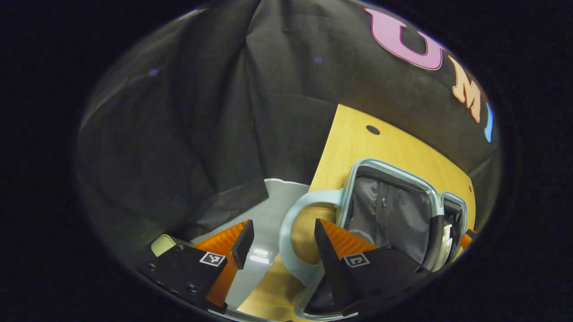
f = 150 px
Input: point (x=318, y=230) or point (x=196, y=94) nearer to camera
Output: point (x=318, y=230)
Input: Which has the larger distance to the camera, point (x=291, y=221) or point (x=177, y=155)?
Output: point (x=177, y=155)
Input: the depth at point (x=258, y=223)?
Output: 33.5in
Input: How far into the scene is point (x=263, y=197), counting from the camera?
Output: 37.0in
